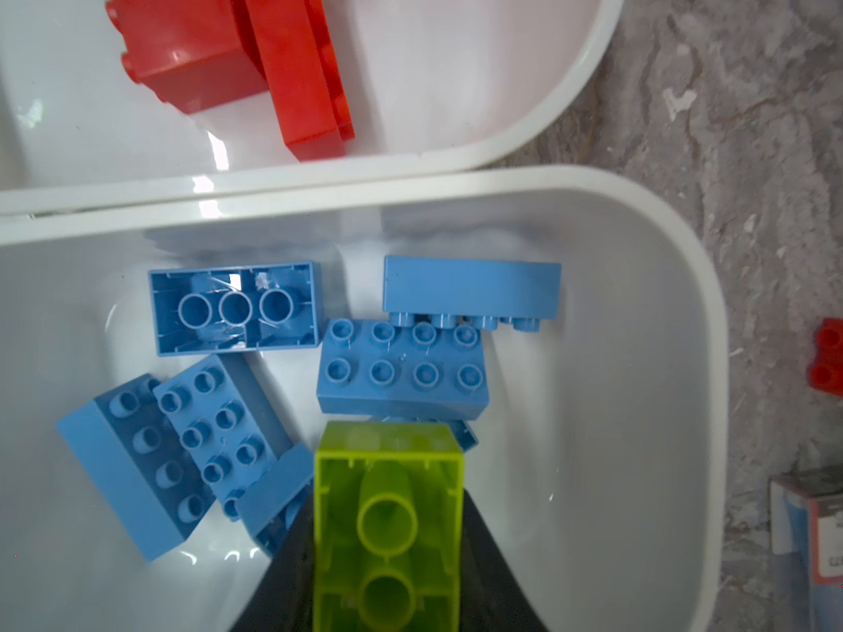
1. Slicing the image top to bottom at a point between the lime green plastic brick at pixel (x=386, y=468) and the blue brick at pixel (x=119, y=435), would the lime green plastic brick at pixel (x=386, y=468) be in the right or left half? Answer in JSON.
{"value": "right"}
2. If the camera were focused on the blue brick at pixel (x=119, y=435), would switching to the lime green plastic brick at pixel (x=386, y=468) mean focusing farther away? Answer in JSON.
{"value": "no"}
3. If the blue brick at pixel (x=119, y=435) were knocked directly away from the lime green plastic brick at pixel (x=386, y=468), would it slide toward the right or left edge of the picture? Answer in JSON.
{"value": "left"}
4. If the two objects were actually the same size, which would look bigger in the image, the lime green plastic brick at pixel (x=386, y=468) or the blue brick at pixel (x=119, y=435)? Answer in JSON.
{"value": "the lime green plastic brick"}
